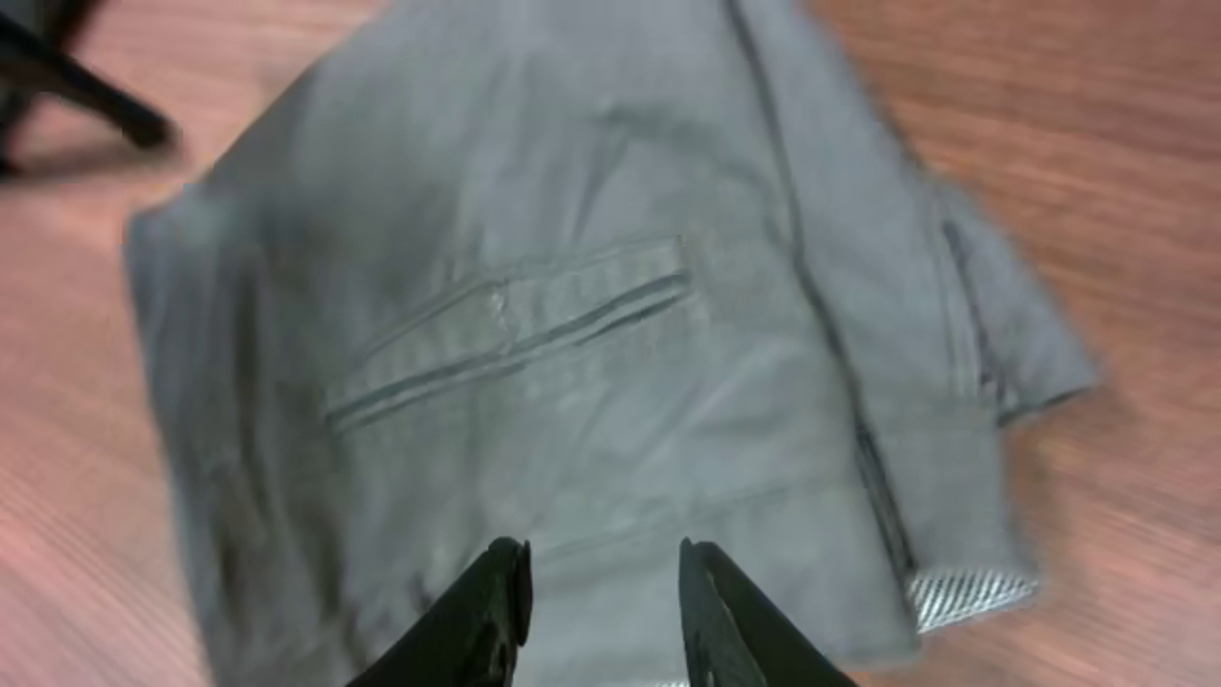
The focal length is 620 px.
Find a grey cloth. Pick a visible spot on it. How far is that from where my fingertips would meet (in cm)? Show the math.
Where the fingertips would meet: at (603, 568), depth ≈ 9.5 cm
Grey cloth: at (579, 302), depth ≈ 22.1 cm
Forward = object depth - fingertip depth = 22.1 - 9.5 = 12.6 cm
Right of the fingertips ≈ -0.9 cm
Down from the fingertips ≈ -4.9 cm
Distance = sqrt(forward^2 + right^2 + down^2) = sqrt(12.6^2 + (-0.9)^2 + (-4.9)^2) = 13.5 cm
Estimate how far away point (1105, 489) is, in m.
0.168
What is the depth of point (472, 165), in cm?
24.4
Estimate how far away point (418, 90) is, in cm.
25.8
